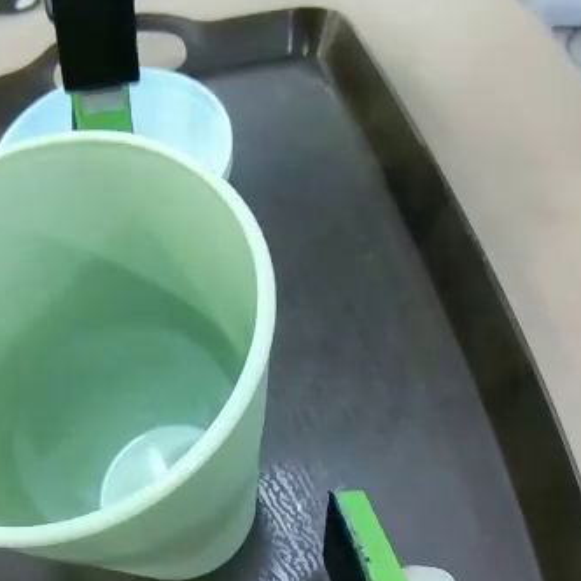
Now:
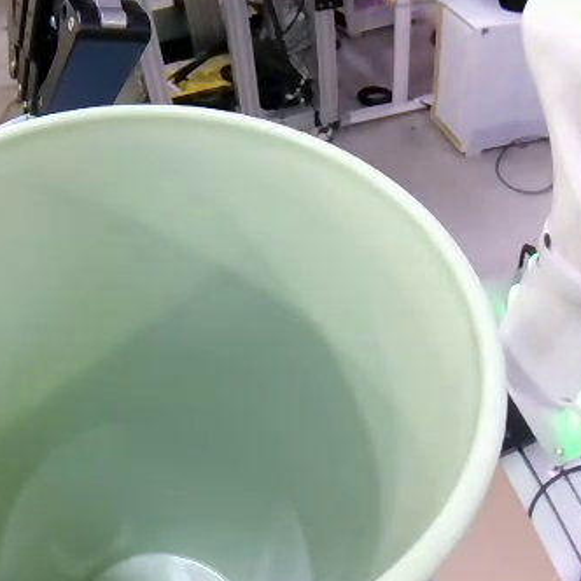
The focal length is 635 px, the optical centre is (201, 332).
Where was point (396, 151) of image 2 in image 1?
hidden
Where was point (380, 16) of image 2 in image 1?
out of view
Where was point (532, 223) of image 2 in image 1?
out of view
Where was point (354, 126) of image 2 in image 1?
out of view
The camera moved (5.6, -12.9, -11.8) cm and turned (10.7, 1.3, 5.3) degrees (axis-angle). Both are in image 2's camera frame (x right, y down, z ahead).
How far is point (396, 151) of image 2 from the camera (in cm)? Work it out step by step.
Same point in image 1: hidden, so can't triangulate
Depth ≈ 203.1 cm
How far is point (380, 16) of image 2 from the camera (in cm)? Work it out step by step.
Same point in image 1: out of view, so can't triangulate
Depth ≈ 246.8 cm
